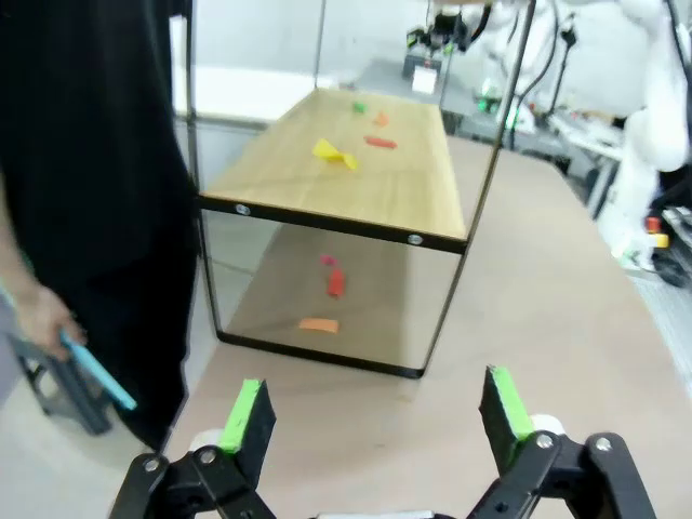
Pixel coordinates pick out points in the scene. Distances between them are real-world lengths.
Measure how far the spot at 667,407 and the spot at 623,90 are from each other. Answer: Roughly 366.5 centimetres.
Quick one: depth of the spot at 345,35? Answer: Roughly 309.2 centimetres.
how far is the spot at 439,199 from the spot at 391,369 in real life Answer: Roughly 16.7 centimetres.
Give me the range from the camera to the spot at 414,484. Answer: Roughly 27.7 centimetres.
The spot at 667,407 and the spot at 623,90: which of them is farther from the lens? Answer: The spot at 623,90.
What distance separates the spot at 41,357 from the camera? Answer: Roughly 86.3 centimetres.
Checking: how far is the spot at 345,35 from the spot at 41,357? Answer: Roughly 333.3 centimetres.
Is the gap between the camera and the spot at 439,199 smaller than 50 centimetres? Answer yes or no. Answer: Yes.
